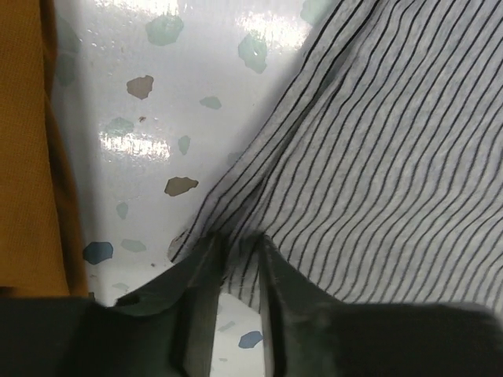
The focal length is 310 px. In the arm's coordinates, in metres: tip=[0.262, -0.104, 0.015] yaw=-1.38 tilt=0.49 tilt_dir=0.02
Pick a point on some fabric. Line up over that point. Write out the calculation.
Fabric: at (41, 247)
Going straight down, the gripper lands at: (238, 234)
Error right in the picture ≈ -0.076 m
Error up in the picture ≈ 0.015 m (measured in the arm's xy plane; from this camera angle, the point appears below the landing spot)
Picture right, in the arm's axes = (cos(yaw), sin(yaw)) = (cos(-1.38), sin(-1.38)) = (0.190, -0.982)
Picture up, in the arm's axes = (-sin(yaw), cos(yaw)) = (0.982, 0.190)
Move = error right * picture right + error up * picture up = -0.076 * (0.190, -0.982) + 0.015 * (0.982, 0.190) = (0.000, 0.077) m
Goal = tip + move = (0.262, -0.104) + (0.000, 0.077) = (0.262, -0.027) m
Length of the move = sqrt(0.000^2 + 0.077^2) = 0.077 m
Lined up before moving (within 0.02 m)? 0.077 >= 0.02, so no
